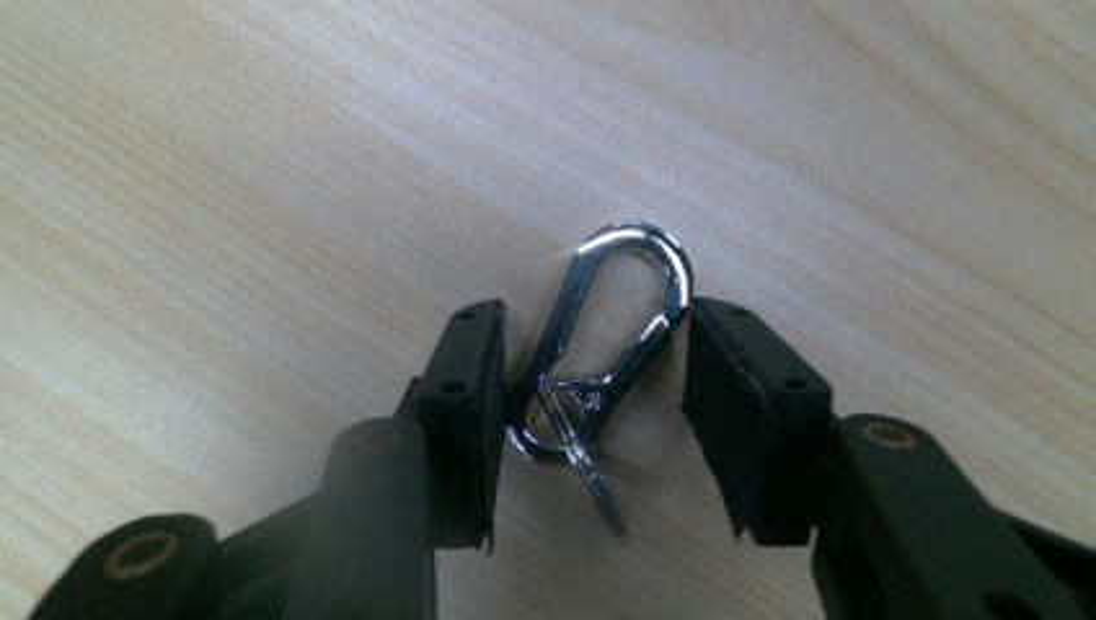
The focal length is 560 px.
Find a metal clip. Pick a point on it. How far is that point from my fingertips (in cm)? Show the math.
Where the fingertips would meet: pixel (591, 342), depth ≈ 11.2 cm
Metal clip: pixel (595, 393), depth ≈ 11.1 cm
Forward = object depth - fingertip depth = 11.1 - 11.2 = -0.1 cm
Right of the fingertips ≈ 0.1 cm
Down from the fingertips ≈ 1.0 cm
Total distance = √(forward² + right² + down²) = √((-0.1)² + 0.1² + 1.0²) = 1.0 cm
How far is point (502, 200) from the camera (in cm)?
11.0
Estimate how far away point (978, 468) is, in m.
0.113
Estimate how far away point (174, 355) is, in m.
0.113
